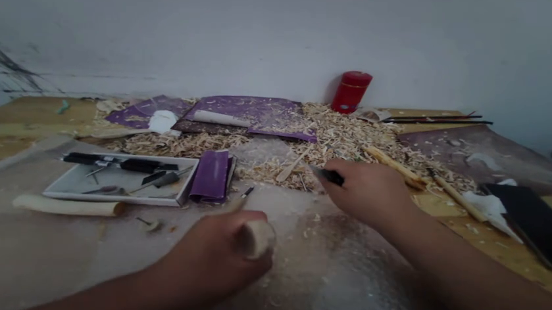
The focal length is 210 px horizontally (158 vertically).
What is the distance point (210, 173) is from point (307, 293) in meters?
0.221

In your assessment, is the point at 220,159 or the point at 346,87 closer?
the point at 220,159

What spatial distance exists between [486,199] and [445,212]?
0.221 ft

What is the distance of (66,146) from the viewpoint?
14.33 inches

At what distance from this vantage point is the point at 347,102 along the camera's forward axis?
51.4 cm

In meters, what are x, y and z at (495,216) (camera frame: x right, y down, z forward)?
(0.319, 0.118, 0.299)

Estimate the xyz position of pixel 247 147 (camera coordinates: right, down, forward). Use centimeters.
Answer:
(-5.4, -2.0, 39.2)

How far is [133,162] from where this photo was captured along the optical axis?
33.7 cm

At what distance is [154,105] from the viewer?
499 mm

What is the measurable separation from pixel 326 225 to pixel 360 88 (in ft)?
1.377

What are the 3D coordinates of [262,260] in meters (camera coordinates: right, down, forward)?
(-0.009, 0.096, 0.142)

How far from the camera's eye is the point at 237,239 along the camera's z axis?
160 millimetres

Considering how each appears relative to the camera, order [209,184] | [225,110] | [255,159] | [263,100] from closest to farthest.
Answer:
[209,184], [255,159], [225,110], [263,100]

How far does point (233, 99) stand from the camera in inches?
21.32

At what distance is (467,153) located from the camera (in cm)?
43.9

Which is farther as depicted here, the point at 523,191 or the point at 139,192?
the point at 523,191

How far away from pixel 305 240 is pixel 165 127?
1.231 feet

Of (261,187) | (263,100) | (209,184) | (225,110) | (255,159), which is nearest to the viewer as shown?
(209,184)

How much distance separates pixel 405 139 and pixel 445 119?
0.201 m

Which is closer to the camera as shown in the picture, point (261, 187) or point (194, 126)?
point (261, 187)

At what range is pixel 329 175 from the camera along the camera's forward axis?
0.687ft

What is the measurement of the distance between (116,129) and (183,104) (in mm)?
167

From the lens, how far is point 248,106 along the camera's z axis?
1.682ft
